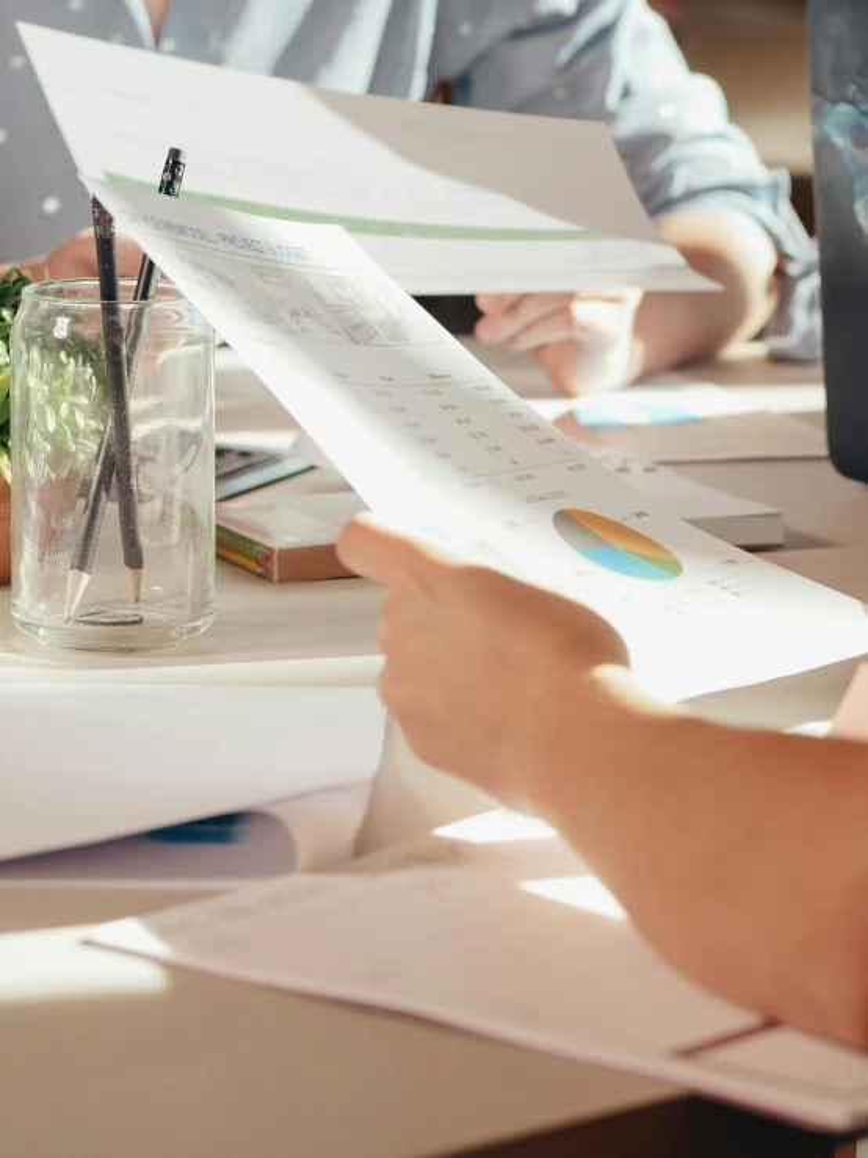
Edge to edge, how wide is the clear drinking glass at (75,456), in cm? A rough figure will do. About 7 cm.
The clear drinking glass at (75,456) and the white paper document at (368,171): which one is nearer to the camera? The clear drinking glass.
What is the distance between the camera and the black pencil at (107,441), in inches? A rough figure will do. About 30 in.
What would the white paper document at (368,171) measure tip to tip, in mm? About 308 mm.
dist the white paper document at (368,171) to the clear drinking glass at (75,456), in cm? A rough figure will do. About 28 cm.
